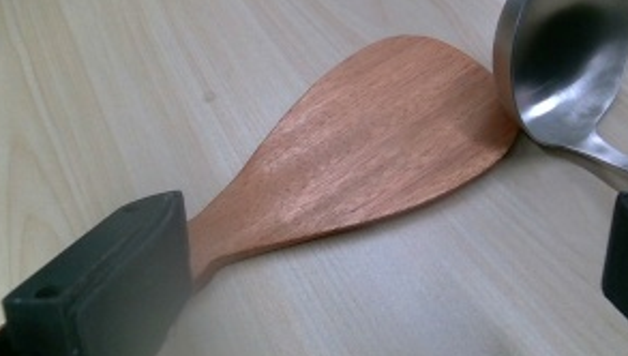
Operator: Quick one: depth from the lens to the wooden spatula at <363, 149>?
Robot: Looks like 17.3 cm.
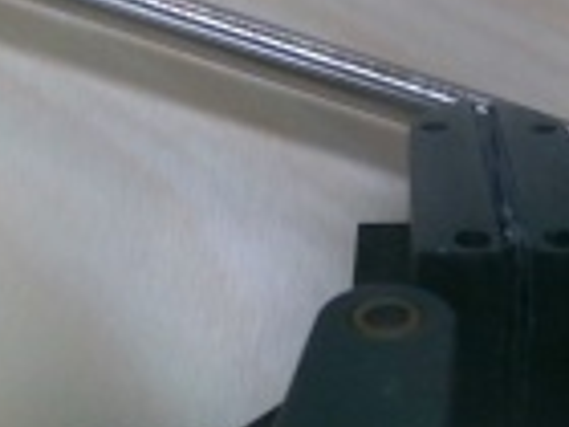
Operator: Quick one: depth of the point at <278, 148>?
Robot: Looks like 11.8 cm.
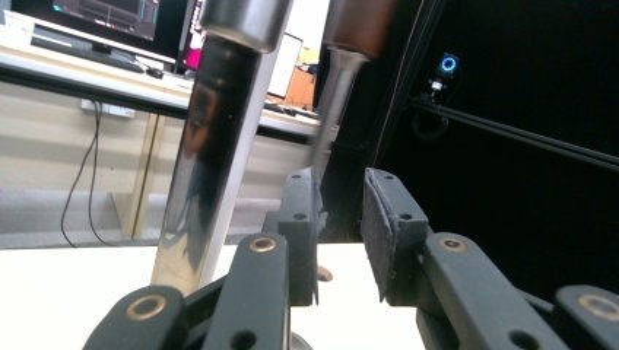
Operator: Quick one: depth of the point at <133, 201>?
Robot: Looks like 140.9 cm.
